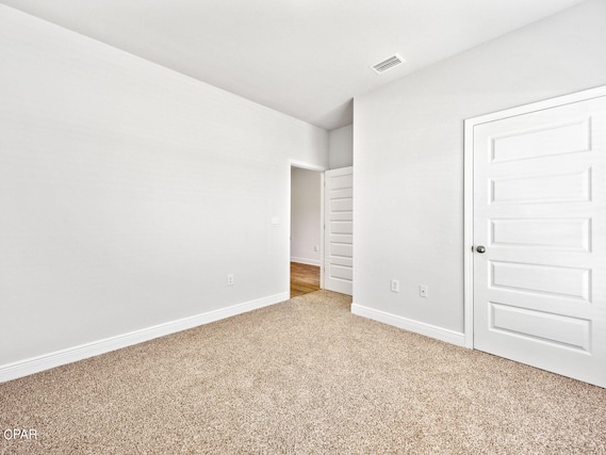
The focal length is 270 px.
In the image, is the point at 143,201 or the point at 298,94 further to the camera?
the point at 298,94

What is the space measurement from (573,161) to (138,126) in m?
3.56

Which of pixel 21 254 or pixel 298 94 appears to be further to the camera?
pixel 298 94

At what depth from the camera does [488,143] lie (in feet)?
7.67

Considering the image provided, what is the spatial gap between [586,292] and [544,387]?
0.73 metres

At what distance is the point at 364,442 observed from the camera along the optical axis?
1.38 m

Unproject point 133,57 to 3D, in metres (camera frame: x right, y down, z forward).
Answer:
(-1.57, -1.58, 2.49)

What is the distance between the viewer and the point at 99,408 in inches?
64.2

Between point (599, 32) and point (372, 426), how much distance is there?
2966mm

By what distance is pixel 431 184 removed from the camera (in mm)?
2692

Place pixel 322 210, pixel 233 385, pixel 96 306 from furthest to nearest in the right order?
pixel 322 210 > pixel 96 306 > pixel 233 385

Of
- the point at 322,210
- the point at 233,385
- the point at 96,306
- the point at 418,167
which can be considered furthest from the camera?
the point at 322,210

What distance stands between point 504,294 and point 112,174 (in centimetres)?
352

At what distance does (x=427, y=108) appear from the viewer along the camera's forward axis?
2.71m

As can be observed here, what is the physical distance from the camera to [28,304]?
6.57 ft

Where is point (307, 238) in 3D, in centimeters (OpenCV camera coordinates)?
(11, 28, 709)

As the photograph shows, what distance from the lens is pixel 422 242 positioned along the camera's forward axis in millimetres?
2772

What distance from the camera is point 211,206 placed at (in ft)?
10.0

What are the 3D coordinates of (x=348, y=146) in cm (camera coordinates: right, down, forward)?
(71, -127, 424)

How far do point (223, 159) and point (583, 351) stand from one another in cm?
358

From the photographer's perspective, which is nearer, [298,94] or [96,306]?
[96,306]

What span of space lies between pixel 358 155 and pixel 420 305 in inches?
73.0

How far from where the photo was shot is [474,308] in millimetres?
2425
